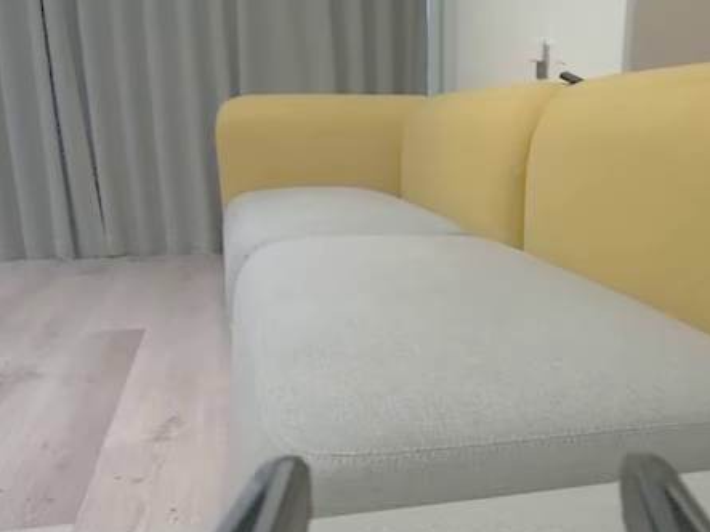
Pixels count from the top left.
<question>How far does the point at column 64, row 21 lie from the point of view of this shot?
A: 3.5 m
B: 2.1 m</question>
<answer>A</answer>
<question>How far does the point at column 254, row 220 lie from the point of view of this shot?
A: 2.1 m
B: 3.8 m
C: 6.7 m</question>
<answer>A</answer>
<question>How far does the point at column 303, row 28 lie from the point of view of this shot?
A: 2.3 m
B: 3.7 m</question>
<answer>B</answer>
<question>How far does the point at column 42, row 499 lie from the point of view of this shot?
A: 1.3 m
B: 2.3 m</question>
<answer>A</answer>
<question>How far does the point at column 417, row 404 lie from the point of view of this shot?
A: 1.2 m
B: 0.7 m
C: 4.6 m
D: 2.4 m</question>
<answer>B</answer>
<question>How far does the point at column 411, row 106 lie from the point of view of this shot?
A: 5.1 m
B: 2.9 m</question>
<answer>B</answer>
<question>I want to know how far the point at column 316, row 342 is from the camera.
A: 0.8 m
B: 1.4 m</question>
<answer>A</answer>
